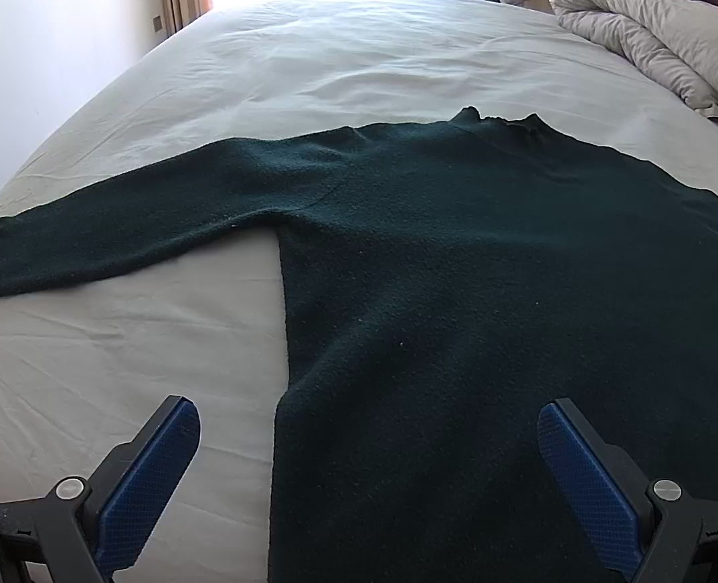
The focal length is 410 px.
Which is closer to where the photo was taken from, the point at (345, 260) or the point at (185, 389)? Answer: The point at (185, 389).
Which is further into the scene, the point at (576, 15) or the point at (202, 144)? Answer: The point at (576, 15).
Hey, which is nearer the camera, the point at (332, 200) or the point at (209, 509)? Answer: The point at (209, 509).
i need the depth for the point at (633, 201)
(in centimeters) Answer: 39.1 cm.
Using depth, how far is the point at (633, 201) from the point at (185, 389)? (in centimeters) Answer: 48.2 cm.
